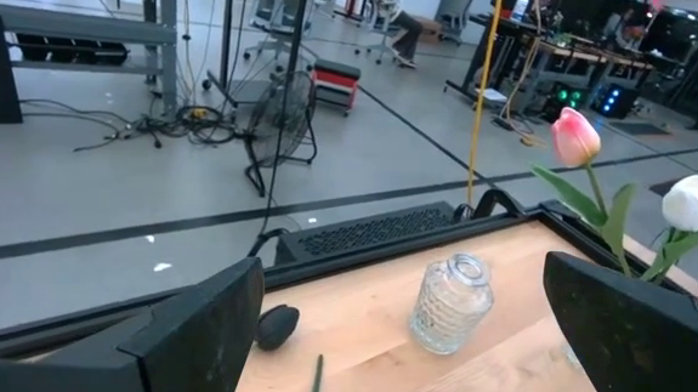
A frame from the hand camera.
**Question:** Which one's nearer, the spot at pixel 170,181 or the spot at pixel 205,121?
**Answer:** spot at pixel 170,181

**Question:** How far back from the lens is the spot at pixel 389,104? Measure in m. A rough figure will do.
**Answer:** 3.7

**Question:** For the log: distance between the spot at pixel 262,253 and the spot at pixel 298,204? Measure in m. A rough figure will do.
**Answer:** 0.6

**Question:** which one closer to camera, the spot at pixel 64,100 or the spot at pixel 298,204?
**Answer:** spot at pixel 298,204

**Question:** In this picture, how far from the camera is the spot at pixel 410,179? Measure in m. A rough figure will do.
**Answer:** 2.6

